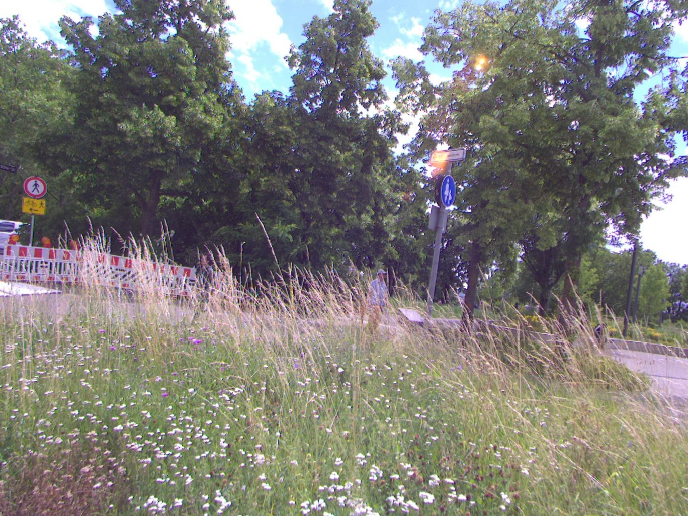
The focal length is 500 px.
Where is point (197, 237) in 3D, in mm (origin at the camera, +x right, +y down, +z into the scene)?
(-6300, -850, 21731)

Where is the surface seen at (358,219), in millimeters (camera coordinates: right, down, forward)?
(612, -1550, 20935)

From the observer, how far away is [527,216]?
10158mm

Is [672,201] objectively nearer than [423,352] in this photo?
No

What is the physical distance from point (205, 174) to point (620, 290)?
67354 millimetres

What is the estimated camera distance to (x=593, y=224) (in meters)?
11.6

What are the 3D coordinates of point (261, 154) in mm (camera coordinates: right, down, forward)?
(-2787, -3356, 17132)

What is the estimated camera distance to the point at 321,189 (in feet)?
60.8

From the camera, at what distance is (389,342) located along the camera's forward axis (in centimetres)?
539

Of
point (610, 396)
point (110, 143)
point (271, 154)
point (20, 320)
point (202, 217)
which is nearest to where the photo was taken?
point (610, 396)

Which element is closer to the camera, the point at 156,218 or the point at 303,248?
the point at 303,248

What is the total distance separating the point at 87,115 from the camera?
684 inches

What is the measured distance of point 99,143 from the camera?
16582mm

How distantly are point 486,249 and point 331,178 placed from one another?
651cm

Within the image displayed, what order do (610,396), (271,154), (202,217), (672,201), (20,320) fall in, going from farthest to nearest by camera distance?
(672,201), (202,217), (271,154), (20,320), (610,396)

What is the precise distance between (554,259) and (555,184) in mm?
17712

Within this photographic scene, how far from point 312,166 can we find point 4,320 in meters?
16.7

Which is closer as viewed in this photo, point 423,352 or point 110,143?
point 423,352

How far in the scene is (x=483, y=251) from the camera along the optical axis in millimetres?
15818

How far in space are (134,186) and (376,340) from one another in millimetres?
16135

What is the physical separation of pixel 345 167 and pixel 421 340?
13.7 metres

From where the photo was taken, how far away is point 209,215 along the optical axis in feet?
71.7

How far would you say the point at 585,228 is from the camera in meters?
11.3
